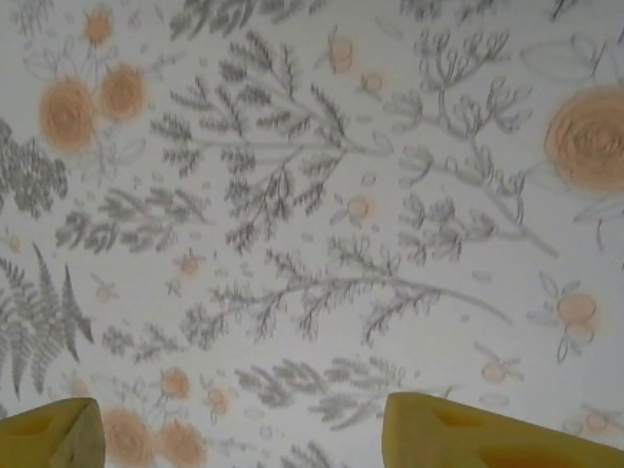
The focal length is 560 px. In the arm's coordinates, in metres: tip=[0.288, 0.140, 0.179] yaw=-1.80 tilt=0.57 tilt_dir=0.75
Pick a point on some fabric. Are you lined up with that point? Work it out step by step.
Fabric: at (230, 151)
Going straight down, the gripper lands at: (421, 243)
Gap right in the picture ≈ -0.090 m
Gap up in the picture ≈ 0.039 m
Picture right, in the arm's axes = (cos(yaw), sin(yaw)) = (cos(-1.80), sin(-1.80)) = (-0.227, -0.974)
Picture up, in the arm's axes = (-sin(yaw), cos(yaw)) = (0.974, -0.227)
Move = gap right × picture right + gap up × picture up = -0.090 × (-0.227, -0.974) + 0.039 × (0.974, -0.227) = (0.058, 0.079) m
Target = tip + move = (0.288, 0.140) + (0.058, 0.079) = (0.346, 0.219) m
Distance to move = √(0.058² + 0.079²) = 0.098 m
Lined up (within 0.02 m)? 0.098 ≥ 0.02, so no
